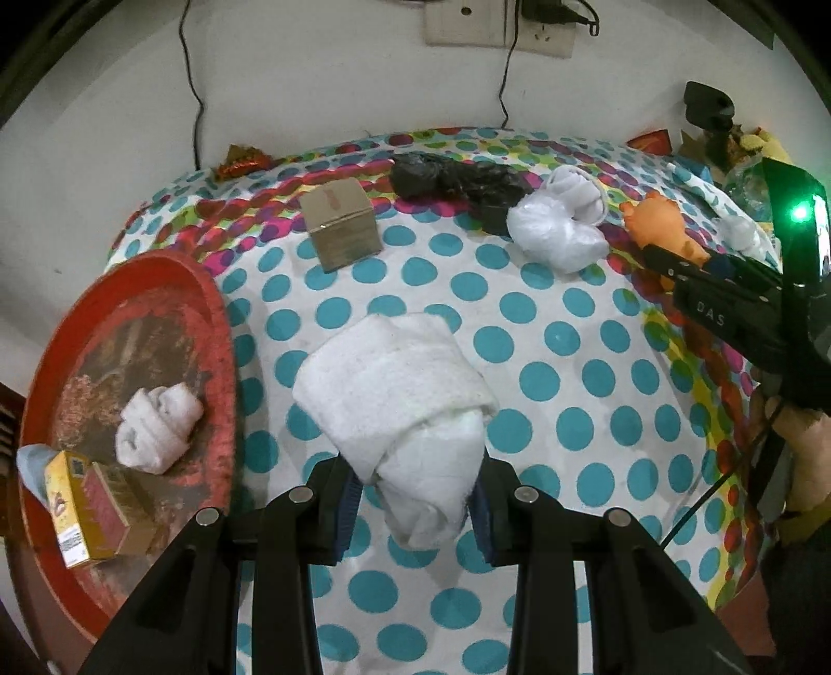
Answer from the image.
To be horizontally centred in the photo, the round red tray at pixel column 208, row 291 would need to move right.
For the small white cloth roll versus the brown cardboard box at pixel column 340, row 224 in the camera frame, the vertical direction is down.
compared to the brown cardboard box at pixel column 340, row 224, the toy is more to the right in this shot.
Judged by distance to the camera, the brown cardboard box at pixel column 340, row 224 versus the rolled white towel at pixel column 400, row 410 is farther.
